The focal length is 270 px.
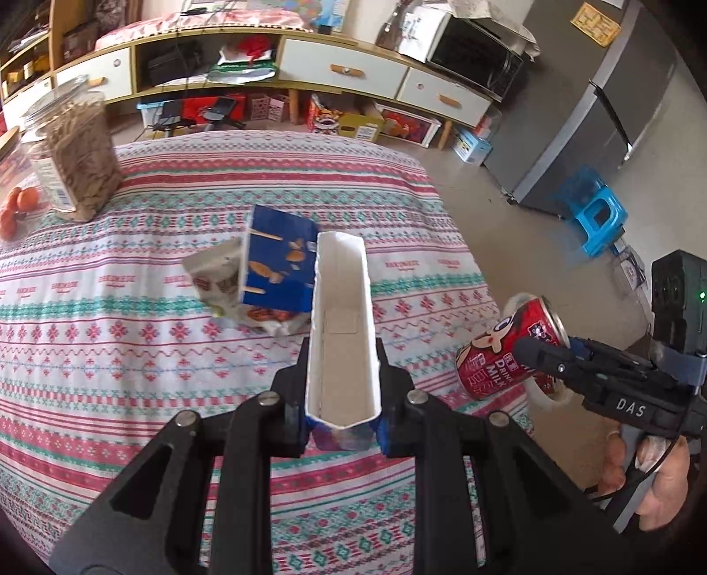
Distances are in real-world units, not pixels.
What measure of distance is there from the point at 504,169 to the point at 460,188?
1.237 feet

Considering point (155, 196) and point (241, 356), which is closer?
point (241, 356)

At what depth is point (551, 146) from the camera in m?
0.854

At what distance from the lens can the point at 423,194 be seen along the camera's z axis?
1.238 feet

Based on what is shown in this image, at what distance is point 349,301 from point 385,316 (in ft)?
0.443

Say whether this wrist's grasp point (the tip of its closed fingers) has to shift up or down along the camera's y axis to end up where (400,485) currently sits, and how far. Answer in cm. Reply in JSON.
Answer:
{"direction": "down", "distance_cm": 12.4}

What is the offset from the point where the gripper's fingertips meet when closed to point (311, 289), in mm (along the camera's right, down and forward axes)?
(-22, -26, 70)

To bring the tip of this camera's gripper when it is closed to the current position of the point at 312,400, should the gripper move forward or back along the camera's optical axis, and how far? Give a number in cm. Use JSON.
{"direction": "back", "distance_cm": 5.5}

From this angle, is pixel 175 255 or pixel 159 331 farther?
pixel 175 255

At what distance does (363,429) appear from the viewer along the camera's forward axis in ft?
0.245

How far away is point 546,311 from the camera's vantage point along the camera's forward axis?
14.1 centimetres

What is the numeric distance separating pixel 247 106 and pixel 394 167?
2.752ft

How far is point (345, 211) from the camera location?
11.83 inches

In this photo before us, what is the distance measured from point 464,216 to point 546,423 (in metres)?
0.801

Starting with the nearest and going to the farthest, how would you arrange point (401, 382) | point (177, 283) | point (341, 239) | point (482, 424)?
point (482, 424)
point (401, 382)
point (341, 239)
point (177, 283)

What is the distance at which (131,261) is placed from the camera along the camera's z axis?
0.192 metres

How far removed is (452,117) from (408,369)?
1.247 meters

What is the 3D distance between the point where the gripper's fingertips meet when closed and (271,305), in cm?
8.0

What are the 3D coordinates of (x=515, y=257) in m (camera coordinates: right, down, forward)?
(0.696, -0.083, 0.926)

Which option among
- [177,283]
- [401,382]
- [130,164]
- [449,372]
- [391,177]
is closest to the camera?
[401,382]

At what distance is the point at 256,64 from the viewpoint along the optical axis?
2.265ft

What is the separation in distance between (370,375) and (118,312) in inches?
8.20

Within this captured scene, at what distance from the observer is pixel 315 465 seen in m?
0.158

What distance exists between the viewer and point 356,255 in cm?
12.9

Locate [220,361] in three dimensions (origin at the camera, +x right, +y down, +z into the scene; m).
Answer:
(-0.090, 0.061, 0.181)

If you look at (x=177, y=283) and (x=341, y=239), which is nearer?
(x=341, y=239)

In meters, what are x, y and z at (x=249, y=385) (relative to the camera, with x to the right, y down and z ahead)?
(-0.067, 0.078, 0.178)
